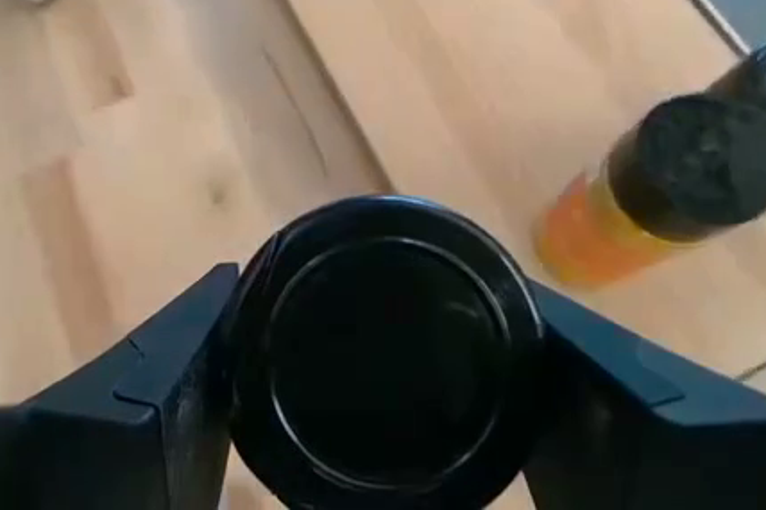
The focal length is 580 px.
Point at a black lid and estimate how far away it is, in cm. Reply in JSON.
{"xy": [383, 337], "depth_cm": 7.9}
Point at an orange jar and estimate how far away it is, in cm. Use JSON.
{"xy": [689, 178], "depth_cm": 17.6}
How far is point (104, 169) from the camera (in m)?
0.36
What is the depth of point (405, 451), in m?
0.08
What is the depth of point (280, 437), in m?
0.08
